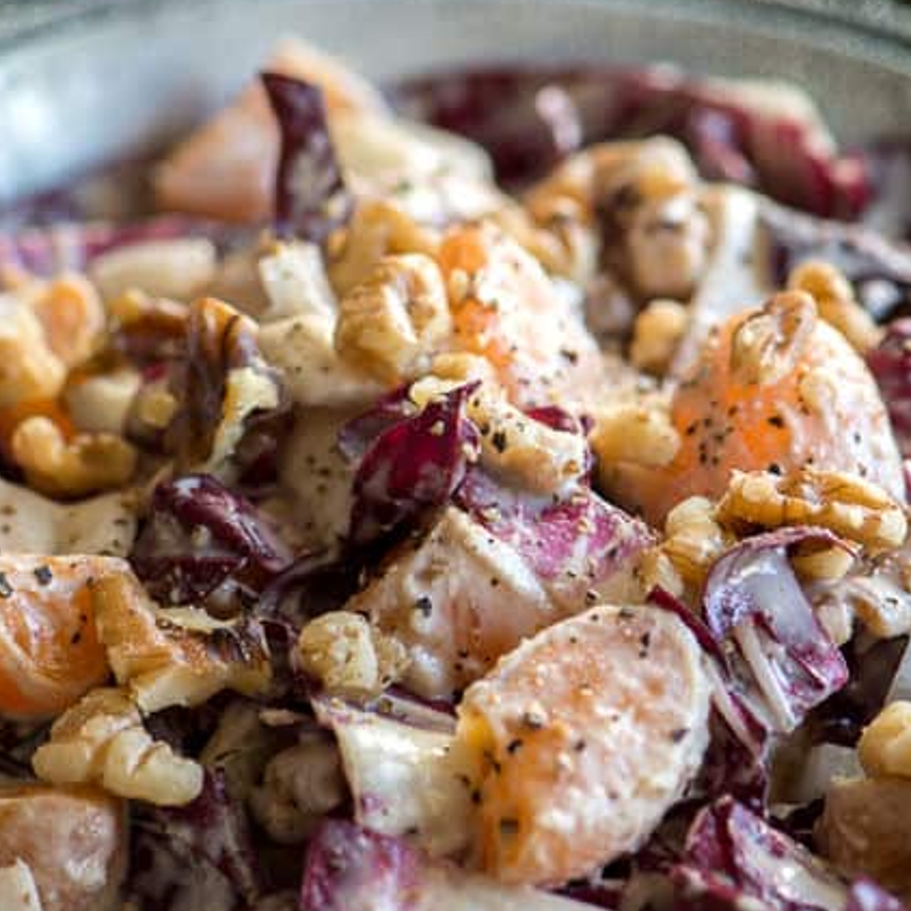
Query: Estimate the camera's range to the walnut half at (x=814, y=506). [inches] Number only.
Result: 17.3
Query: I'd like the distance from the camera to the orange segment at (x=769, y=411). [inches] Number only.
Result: 17.9
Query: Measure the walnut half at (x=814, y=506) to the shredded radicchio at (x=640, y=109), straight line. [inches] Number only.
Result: 6.0
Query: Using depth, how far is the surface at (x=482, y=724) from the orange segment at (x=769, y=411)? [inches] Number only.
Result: 2.7
